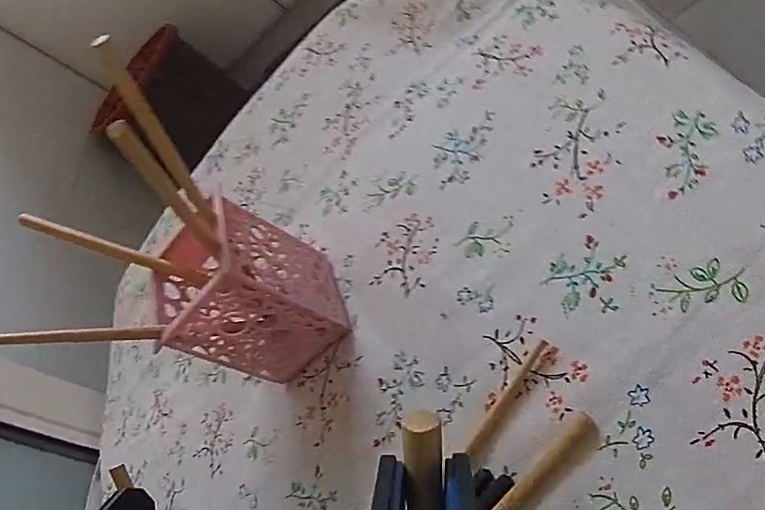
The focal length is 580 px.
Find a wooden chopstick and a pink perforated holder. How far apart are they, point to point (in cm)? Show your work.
Wooden chopstick: at (83, 239), depth: about 32.5 cm
Pink perforated holder: at (270, 308), depth: about 31.9 cm
Difference in the image plane: about 14.2 cm
Depth difference = 32.5 - 31.9 = 0.6 cm
Total distance = sqrt(difference in the image plane^2 + depth difference^2) = sqrt(14.2^2 + 0.6^2) = 14.2 cm
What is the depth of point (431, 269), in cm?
33.1
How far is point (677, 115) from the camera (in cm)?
26.3
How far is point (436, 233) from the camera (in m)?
0.338
